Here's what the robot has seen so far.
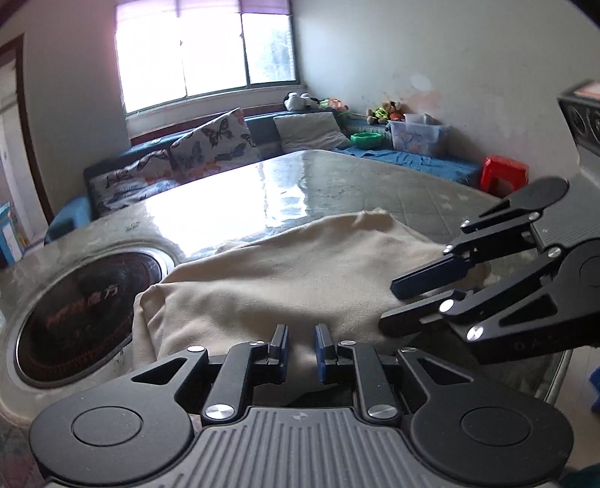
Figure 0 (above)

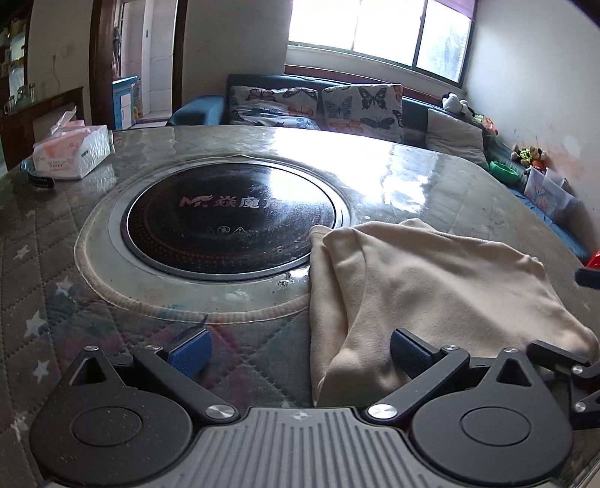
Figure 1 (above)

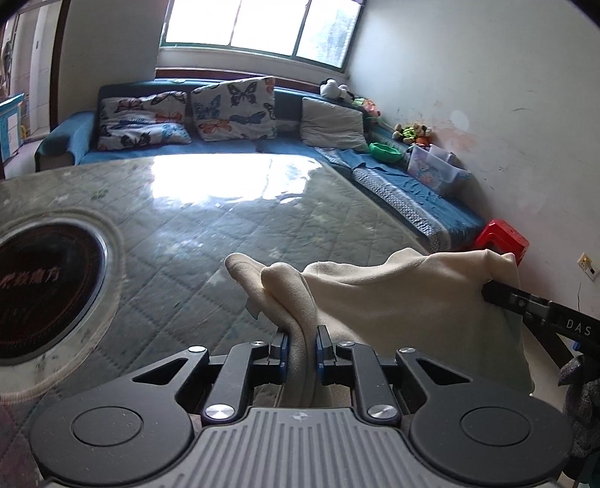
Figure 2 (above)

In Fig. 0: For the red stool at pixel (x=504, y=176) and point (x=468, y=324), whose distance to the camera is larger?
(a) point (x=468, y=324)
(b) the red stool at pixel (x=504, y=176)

b

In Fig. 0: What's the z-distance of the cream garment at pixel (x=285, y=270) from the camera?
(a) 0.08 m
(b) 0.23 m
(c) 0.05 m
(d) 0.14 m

b

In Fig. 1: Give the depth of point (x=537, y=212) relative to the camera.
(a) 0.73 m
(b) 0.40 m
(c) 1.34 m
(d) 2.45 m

c

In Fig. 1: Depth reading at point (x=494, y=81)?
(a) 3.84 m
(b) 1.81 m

b

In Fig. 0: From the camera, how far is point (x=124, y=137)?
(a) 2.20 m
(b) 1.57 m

b

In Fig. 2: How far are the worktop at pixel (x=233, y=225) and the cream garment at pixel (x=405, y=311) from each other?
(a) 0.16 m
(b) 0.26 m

b

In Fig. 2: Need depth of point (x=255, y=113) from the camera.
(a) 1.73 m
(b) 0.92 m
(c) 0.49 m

a

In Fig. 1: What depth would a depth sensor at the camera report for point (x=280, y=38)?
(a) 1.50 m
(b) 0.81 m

a

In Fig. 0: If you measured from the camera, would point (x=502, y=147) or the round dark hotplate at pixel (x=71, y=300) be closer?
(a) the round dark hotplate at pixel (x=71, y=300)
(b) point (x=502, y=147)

a

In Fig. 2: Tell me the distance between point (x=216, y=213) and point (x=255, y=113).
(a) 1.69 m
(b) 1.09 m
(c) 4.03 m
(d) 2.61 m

a

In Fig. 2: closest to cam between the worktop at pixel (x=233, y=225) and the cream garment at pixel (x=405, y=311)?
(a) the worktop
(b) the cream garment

b

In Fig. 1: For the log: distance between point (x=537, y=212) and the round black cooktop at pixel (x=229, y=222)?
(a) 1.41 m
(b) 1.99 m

b

